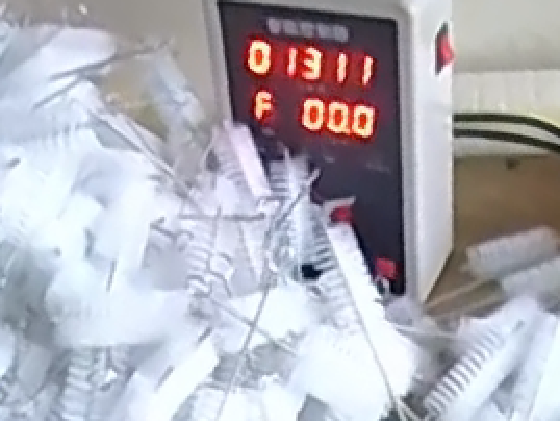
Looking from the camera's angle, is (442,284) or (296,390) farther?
(442,284)

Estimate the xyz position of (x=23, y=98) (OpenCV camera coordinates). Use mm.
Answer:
(-106, -46, 512)

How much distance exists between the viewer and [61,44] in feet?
1.716

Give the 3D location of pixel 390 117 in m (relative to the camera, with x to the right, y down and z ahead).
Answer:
(0.053, -0.044, 0.581)

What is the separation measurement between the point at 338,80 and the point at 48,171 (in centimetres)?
15.9

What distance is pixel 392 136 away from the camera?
1.921ft

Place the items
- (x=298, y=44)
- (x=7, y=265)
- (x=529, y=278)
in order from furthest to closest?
(x=529, y=278) → (x=298, y=44) → (x=7, y=265)

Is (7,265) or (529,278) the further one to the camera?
(529,278)

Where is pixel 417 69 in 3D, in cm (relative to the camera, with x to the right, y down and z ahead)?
(6.5, -6.6, 57.1)

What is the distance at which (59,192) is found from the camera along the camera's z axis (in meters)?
0.488

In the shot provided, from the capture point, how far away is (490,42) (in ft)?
2.502

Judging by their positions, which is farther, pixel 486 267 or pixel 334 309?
pixel 486 267

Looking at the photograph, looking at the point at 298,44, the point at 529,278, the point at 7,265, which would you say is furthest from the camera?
the point at 529,278

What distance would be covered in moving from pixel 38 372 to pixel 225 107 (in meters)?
0.206

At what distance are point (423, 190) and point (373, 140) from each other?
1.76 inches

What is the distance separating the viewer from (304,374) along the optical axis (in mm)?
486

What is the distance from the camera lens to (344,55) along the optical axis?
571 mm

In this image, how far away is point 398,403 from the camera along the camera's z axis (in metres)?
0.493

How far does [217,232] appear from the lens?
19.54 inches

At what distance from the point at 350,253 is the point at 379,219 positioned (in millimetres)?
128

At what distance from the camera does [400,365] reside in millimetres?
500

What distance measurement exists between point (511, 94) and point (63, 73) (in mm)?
291

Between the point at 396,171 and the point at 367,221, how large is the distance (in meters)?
0.041
